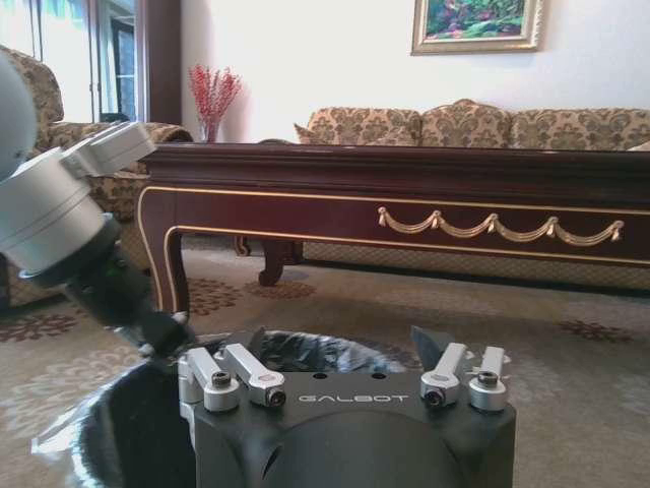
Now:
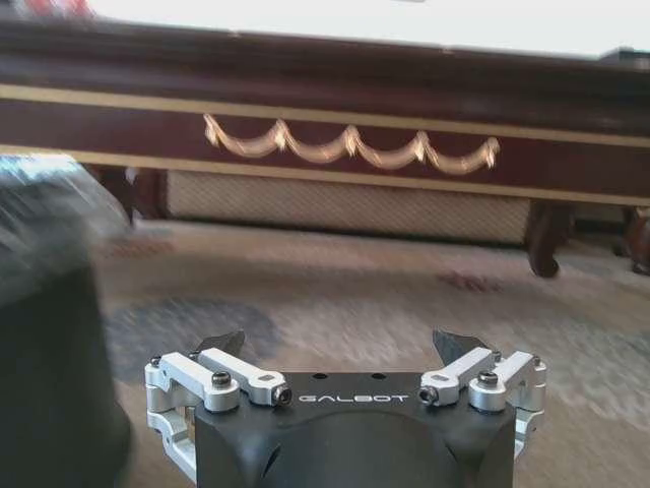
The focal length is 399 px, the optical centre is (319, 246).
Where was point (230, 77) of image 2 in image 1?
[397, 178]
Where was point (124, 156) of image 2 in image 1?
[317, 233]
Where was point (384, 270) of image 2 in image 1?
[506, 317]
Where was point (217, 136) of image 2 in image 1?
[385, 219]
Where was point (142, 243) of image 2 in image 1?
[289, 285]
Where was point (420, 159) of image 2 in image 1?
[549, 233]
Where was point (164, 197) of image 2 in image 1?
[300, 248]
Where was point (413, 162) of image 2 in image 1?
[543, 235]
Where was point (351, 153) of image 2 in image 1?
[491, 230]
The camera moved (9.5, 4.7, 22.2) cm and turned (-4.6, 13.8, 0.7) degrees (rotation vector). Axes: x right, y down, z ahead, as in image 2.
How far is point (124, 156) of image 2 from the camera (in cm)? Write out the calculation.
Same point in image 1: (317, 233)
Lens distortion: small
Without the rotation = (317, 233) rotated by (4.6, -13.8, -0.7) degrees = (218, 200)
Disparity in x = 218 - 124 = 94 px
Pixels from centre = 218 - 319 = -101 px
Depth = (focal length * move right - pixels from centre * move ahead) / disparity = (399 * 9.5 - (-101) * 22.2) / 94 = (3790.5 - (-2242.2)) / 94 = 6032.7 / 94 = 64.2 cm
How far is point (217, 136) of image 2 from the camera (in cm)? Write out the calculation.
Same point in image 1: (385, 219)
Lens distortion: small
Without the rotation = (385, 219) rotated by (4.6, -13.8, -0.7) degrees = (288, 187)
Disparity in x = 288 - 217 = 71 px
Pixels from centre = 288 - 319 = -31 px
Depth = (focal length * move right - pixels from centre * move ahead) / disparity = (399 * 9.5 - (-31) * 22.2) / 71 = (3790.5 - (-688.2)) / 71 = 4478.7 / 71 = 63.1 cm
